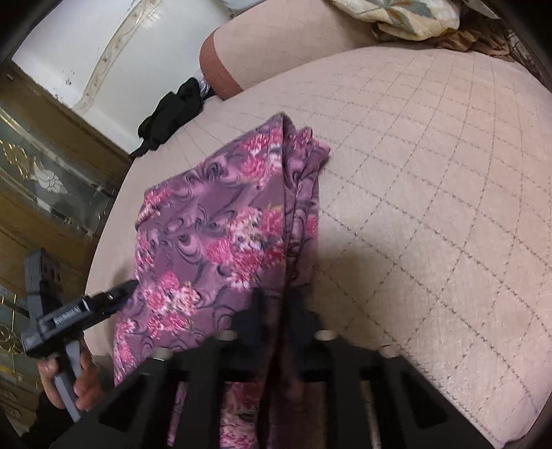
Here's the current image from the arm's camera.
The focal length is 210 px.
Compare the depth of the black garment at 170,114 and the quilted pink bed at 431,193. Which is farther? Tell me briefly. Farther: the black garment
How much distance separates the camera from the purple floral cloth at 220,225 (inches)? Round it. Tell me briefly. Maybe 5 inches.
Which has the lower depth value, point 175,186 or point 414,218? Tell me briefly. point 414,218
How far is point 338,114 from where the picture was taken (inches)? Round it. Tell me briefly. Estimated at 8 inches.
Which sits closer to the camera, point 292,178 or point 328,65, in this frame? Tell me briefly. Point 292,178, I think.
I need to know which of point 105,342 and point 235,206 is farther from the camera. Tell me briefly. Point 105,342, by depth.
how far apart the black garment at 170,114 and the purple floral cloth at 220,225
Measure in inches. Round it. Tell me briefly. 22 inches
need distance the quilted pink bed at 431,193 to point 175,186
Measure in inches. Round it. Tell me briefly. Approximately 8 inches.
